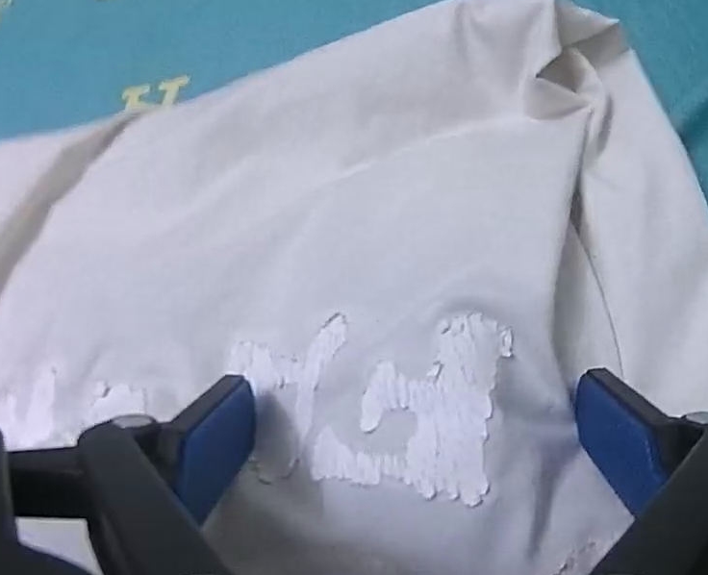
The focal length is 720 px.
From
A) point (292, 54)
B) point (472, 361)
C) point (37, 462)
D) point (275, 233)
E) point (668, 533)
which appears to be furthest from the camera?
point (292, 54)

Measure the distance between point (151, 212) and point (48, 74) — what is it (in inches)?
9.56

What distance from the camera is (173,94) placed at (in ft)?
1.10

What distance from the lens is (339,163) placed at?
0.21 m

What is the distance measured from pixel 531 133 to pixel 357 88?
0.195ft

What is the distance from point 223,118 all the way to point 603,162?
127mm

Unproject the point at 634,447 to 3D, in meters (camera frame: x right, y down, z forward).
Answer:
(0.044, 0.026, 0.107)

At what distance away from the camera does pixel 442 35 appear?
0.22m

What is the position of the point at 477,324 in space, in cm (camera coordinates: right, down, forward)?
(2.5, 0.8, 14.4)

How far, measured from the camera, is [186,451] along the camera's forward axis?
10.7 centimetres

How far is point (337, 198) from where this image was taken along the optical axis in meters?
0.20

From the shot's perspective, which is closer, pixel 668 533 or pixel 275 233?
pixel 668 533

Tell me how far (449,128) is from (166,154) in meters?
0.10

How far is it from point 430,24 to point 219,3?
208 millimetres

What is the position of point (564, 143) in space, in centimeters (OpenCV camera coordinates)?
(5.8, -3.9, 18.8)

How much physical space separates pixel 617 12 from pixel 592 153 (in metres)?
0.14

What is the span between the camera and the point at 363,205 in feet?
0.64

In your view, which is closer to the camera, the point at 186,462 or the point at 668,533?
the point at 668,533

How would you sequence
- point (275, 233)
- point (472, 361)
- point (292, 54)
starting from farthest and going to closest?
point (292, 54) → point (275, 233) → point (472, 361)

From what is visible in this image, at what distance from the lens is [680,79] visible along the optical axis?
0.25 m

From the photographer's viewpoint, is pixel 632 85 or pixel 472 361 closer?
pixel 472 361

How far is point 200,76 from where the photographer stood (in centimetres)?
33.7

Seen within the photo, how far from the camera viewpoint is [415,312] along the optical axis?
152 millimetres
